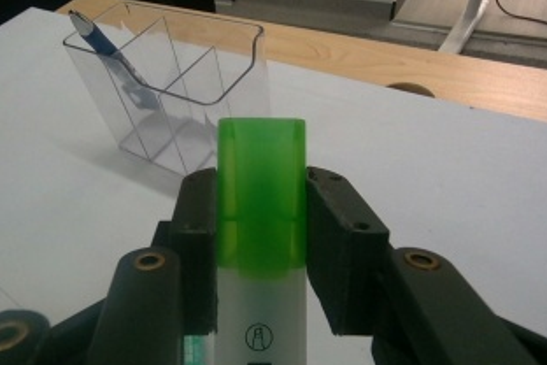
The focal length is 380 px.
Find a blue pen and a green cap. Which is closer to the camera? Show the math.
Blue pen: at (144, 97), depth ≈ 23.9 cm
Green cap: at (260, 143), depth ≈ 9.4 cm
Compare the depths: 9.4 < 23.9
Closer to the camera: green cap
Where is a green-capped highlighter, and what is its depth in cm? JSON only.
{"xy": [260, 337], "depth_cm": 9.2}
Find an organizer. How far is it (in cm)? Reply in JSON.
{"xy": [190, 79], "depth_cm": 24.5}
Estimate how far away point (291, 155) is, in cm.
9.4
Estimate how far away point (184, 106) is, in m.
0.22
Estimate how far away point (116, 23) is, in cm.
28.3
